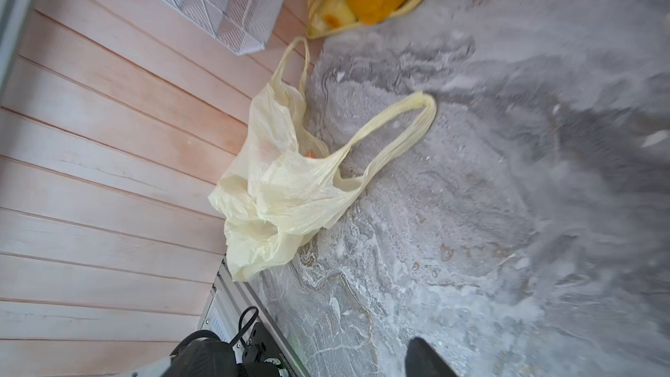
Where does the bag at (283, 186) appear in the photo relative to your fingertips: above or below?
In the photo, the bag at (283, 186) is above the fingertips.
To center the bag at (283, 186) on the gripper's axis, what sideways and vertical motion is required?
Move the gripper 1.0 inches to the left and 2.9 inches down.
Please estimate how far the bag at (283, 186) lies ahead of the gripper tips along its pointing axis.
Around 11.5 inches to go.
